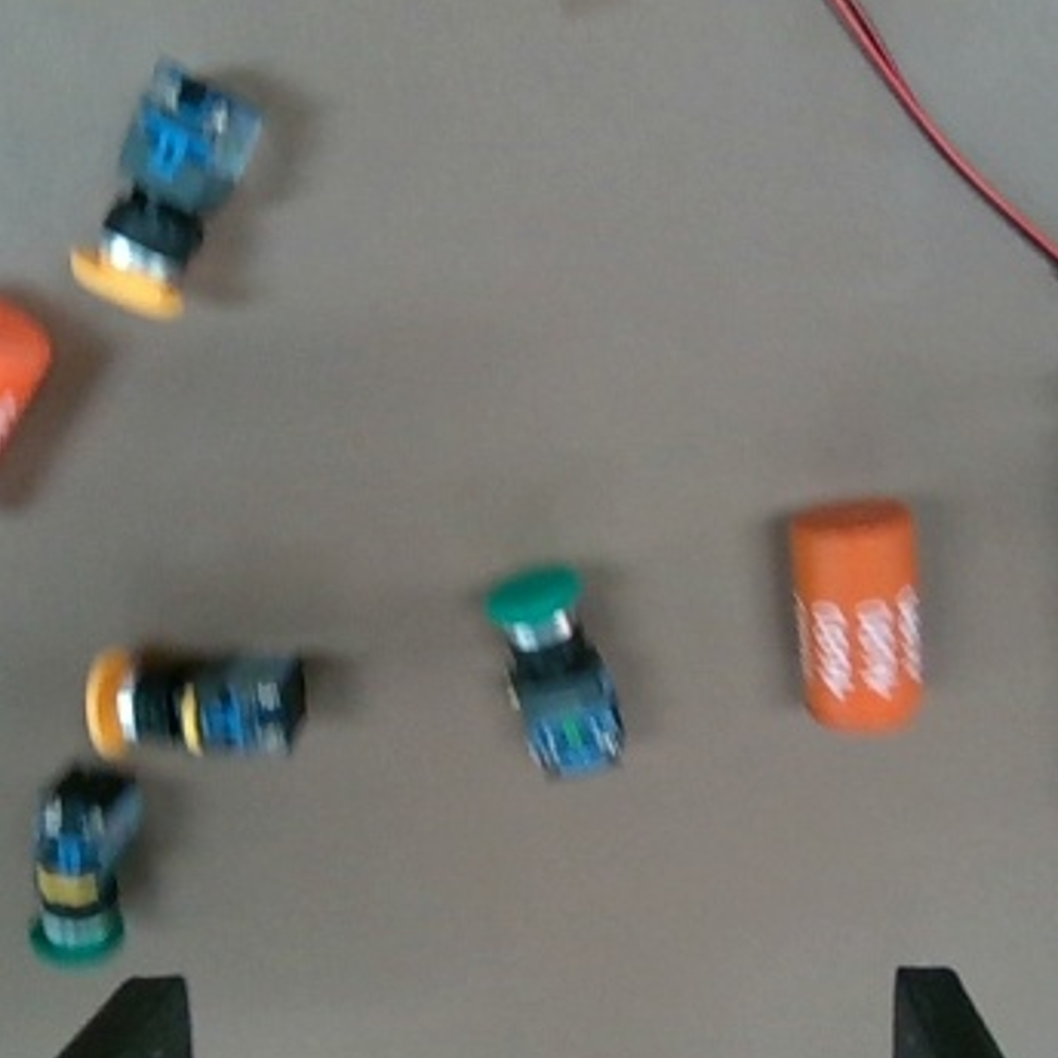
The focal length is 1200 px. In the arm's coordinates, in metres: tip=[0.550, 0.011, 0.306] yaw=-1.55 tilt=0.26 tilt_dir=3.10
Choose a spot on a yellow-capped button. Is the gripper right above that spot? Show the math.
Yellow-capped button: at (204, 705)
Where the gripper would land: (607, 431)
Offset right in the image ≈ -0.157 m
Offset up in the image ≈ -0.095 m
Image right, in the arm's axes = (cos(yaw), sin(yaw)) = (cos(-1.55), sin(-1.55)) = (0.021, -1.000)
Image up, in the arm's axes = (-sin(yaw), cos(yaw)) = (1.000, 0.021)
Move = offset right * image right + offset up * image up = -0.157 * (0.021, -1.000) + (-0.095) * (1.000, 0.021) = (-0.098, 0.155) m
Target = tip + move = (0.550, 0.011) + (-0.098, 0.155) = (0.452, 0.166) m
Length of the move = sqrt((-0.098)^2 + 0.155^2) = 0.183 m
Lined up (within 0.02 m)? 0.183 >= 0.02, so no
